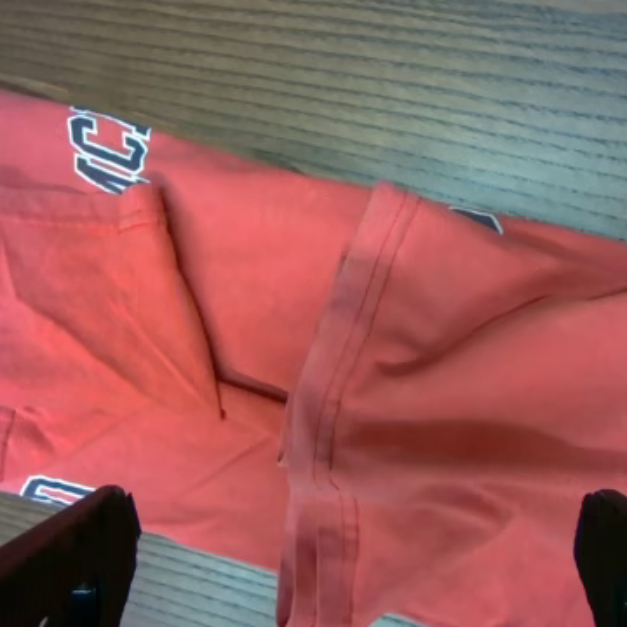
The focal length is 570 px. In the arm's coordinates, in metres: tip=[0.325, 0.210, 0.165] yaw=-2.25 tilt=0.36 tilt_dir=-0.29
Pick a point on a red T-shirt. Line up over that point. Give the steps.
Red T-shirt: at (357, 368)
Spot straight below the gripper: (408, 357)
Error right in the image ≈ -0.021 m
Error up in the image ≈ -0.006 m
Image right, in the arm's axes = (cos(yaw), sin(yaw)) = (cos(-2.25), sin(-2.25)) = (-0.628, -0.778)
Image up, in the arm's axes = (-sin(yaw), cos(yaw)) = (0.778, -0.628)
Move = error right × image right + error up × image up = -0.021 × (-0.628, -0.778) + (-0.006) × (0.778, -0.628) = (0.009, 0.020) m
New position = tip + move = (0.325, 0.210) + (0.009, 0.020) = (0.334, 0.230) m
Distance to move = √(0.009² + 0.020²) = 0.022 m
Already lined up (within 0.02 m)? 0.022 ≥ 0.02, so no
